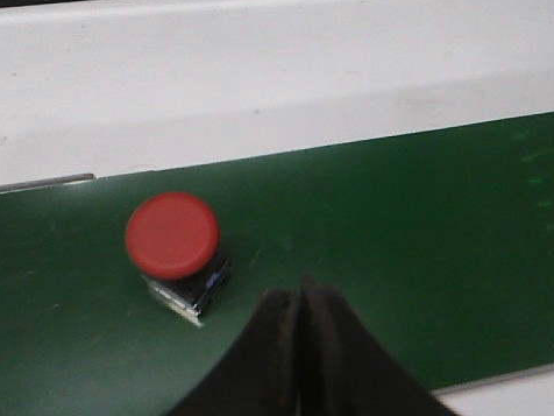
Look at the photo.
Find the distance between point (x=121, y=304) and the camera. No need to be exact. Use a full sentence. Point (x=121, y=304) lies at roughly 0.30 m from the camera.
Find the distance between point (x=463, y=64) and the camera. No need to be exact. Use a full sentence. Point (x=463, y=64) lies at roughly 0.45 m from the camera.
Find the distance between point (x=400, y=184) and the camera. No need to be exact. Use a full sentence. Point (x=400, y=184) lies at roughly 0.33 m from the camera.
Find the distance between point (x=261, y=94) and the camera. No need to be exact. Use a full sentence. Point (x=261, y=94) lies at roughly 0.43 m from the camera.
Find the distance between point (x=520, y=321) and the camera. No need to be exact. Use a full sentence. Point (x=520, y=321) lies at roughly 0.31 m from the camera.
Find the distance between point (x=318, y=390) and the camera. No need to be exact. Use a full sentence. Point (x=318, y=390) lies at roughly 0.10 m from the camera.
